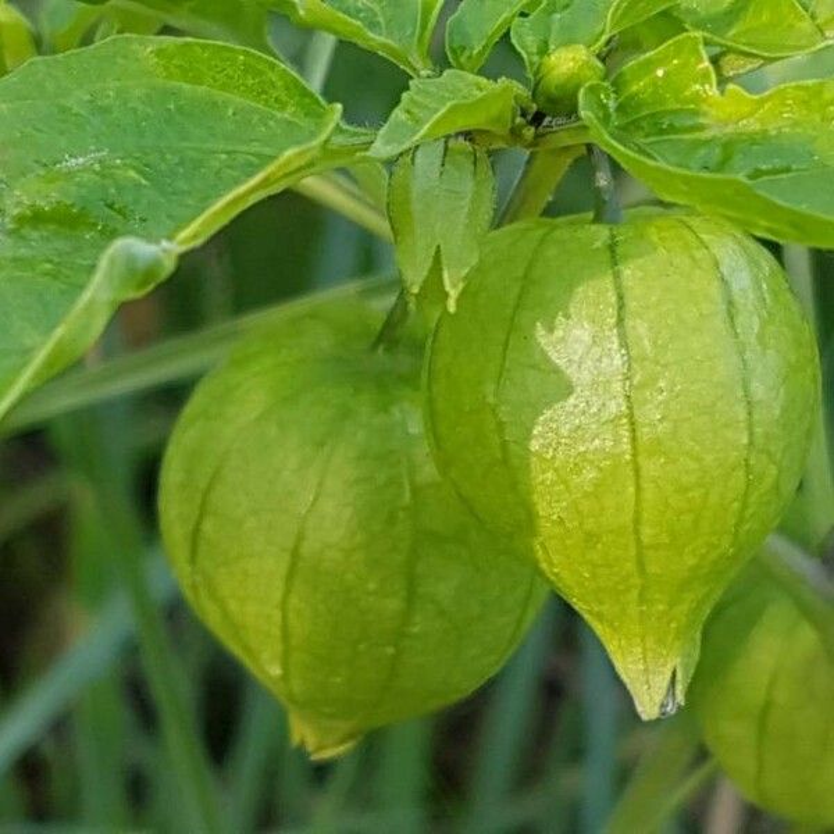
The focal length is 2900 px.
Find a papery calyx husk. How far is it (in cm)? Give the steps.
Position in the image: (627, 420)
Endpoints: (594, 224), (673, 708)
Span in pixels = sqrt((673 - 594)**2 + (708 - 224)**2) = 490 px
Actual span ~ 4.1 cm
Depth = focal length * actual span / span in pixels = 2900 * 4.1 / 490 = 24.3 cm
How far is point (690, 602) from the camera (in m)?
0.249
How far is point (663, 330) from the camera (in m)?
0.240
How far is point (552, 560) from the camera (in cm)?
24.6
